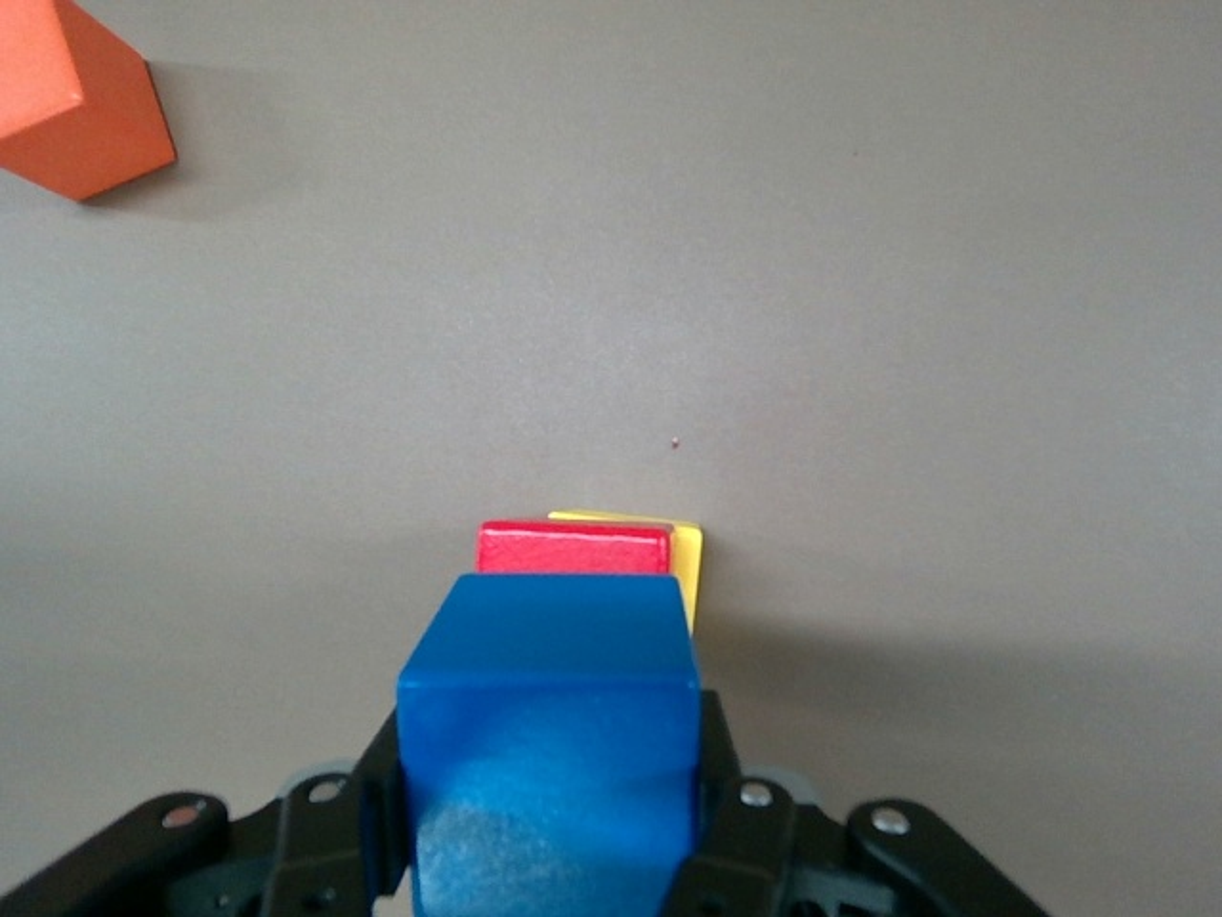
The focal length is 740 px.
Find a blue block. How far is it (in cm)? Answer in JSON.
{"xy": [548, 688], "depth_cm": 12.6}
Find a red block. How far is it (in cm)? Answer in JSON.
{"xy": [510, 545], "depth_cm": 18.6}
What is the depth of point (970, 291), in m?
0.268
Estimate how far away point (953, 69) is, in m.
0.271
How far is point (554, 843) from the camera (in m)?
0.129
